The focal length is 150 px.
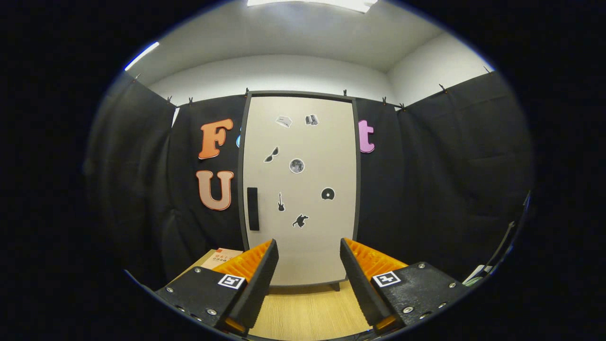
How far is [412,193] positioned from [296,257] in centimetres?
102.4

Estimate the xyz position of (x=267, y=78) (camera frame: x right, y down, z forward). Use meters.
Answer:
(-0.365, -1.037, 1.119)

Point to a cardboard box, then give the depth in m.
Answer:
(222, 257), 0.597 m

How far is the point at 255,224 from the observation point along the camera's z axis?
44.4 cm

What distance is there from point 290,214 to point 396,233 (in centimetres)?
111.6

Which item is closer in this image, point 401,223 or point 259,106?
point 259,106

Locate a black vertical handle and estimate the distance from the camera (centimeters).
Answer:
(253, 209), 44.4 centimeters

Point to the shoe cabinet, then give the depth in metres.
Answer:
[326,141], 0.492 metres

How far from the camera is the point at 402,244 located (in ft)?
3.31

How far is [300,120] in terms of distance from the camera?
0.48 m

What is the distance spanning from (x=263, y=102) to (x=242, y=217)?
442 millimetres

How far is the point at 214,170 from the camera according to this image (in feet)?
3.15

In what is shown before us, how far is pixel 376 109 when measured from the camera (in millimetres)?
1226

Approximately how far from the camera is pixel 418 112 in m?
0.92

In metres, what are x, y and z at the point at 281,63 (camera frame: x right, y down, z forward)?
(-0.259, -1.323, 1.149)

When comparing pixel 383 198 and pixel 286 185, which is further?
pixel 383 198

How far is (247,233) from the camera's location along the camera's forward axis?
451 millimetres

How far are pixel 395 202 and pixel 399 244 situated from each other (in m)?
0.43

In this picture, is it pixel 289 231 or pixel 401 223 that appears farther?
pixel 401 223

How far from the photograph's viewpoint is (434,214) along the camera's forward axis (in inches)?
30.58

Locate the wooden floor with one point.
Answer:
(307, 313)
